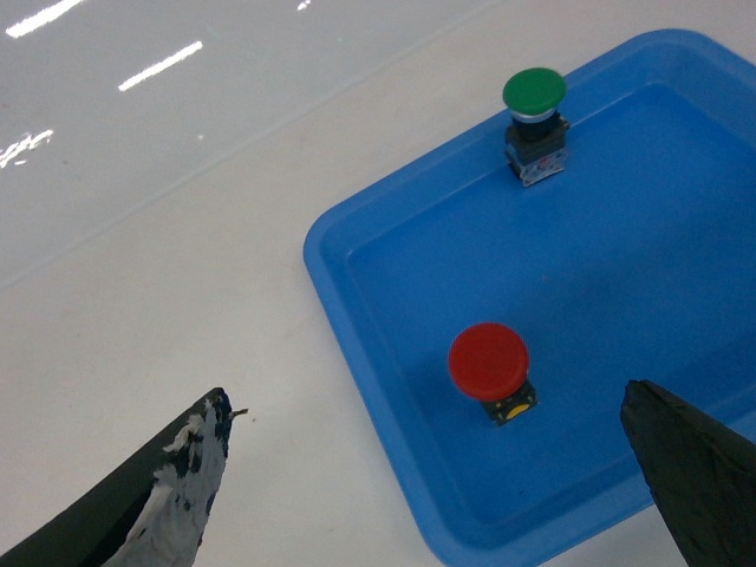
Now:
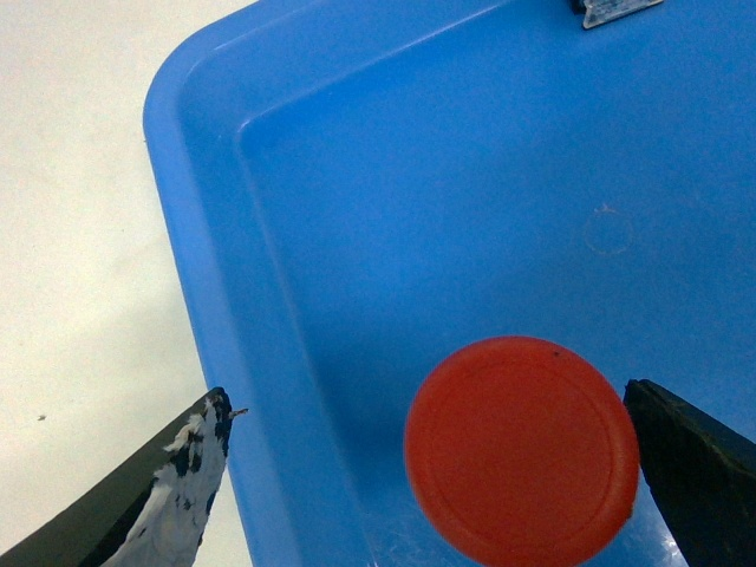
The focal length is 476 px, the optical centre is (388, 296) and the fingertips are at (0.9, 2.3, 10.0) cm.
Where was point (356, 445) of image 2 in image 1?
[433, 415]
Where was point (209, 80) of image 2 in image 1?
[333, 233]
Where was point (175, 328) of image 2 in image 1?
[326, 364]
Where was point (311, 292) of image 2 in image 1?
[396, 336]
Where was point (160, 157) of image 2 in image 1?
[314, 274]
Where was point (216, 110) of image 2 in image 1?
[336, 247]
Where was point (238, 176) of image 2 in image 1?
[350, 280]
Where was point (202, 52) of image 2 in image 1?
[331, 220]
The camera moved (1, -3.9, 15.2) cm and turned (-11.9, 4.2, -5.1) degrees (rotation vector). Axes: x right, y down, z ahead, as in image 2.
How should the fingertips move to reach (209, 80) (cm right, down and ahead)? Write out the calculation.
In image 1: (333, 233)
Lens distortion: small
With the camera's turn undone = (333, 233) rotated by (11.9, -4.2, 5.1) degrees = (304, 120)
Disparity in x = 304 - 209 = 95 px
Pixels from centre = 304 - 388 = -84 px
Depth = (focal length * move right - pixels from centre * move ahead) / disparity = (476 * 1 - (-84) * 15.2) / 95 = (476 - (-1276.8)) / 95 = 1752.8 / 95 = 18.5 cm
Right of the camera = (x - centre x) * depth / focal length = (209 - 388) * 18.5 / 476 = -7.0 cm
Down from the camera = (y - centre y) * depth / focal length = (80 - 296) * 18.5 / 476 = -8.4 cm
Offset = (right, down, depth) - fingertips = (-7.0, -8.4, 18.5) - (0.9, 2.3, 10.0) = (-7.9, -10.7, 8.5) cm
Between the fingers? no
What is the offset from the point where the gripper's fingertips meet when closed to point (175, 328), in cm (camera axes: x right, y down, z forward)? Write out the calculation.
In image 1: (326, 364)
Lens distortion: small
With the camera's turn undone = (326, 364) rotated by (11.9, -4.2, 5.1) degrees = (289, 258)
Disparity in x = 289 - 175 = 114 px
Pixels from centre = 289 - 388 = -99 px
Depth = (focal length * move right - pixels from centre * move ahead) / disparity = (476 * 1 - (-99) * 15.2) / 114 = (476 - (-1504.8)) / 114 = 1980.8 / 114 = 17.4 cm
Right of the camera = (x - centre x) * depth / focal length = (175 - 388) * 17.4 / 476 = -7.8 cm
Down from the camera = (y - centre y) * depth / focal length = (328 - 296) * 17.4 / 476 = 1.2 cm
Offset = (right, down, depth) - fingertips = (-7.8, 1.2, 17.4) - (0.9, 2.3, 10.0) = (-8.7, -1.1, 7.4) cm
Between the fingers? no
